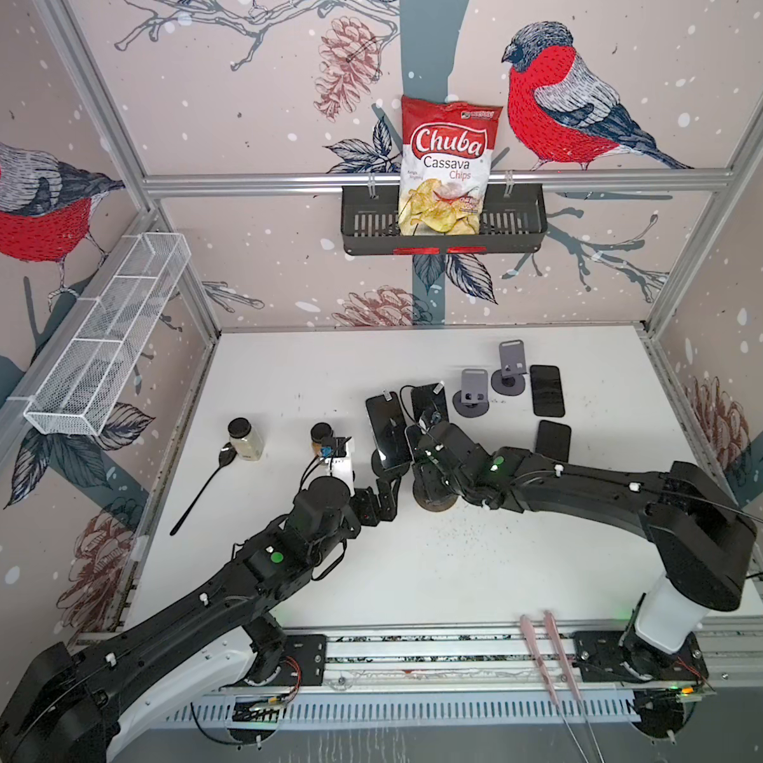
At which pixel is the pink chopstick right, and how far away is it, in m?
(550, 623), 0.795 m
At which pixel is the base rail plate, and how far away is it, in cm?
(569, 672), 71.5 cm
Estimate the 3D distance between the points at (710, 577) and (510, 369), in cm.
65.6
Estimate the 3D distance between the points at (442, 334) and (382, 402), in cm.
40.7
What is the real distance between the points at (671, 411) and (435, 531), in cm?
62.3
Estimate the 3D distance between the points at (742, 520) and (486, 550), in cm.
46.5
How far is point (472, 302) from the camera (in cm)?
123.3
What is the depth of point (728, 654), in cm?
76.2
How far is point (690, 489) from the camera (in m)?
0.50
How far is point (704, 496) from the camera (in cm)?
47.7
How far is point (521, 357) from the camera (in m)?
1.06
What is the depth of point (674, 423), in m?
1.05
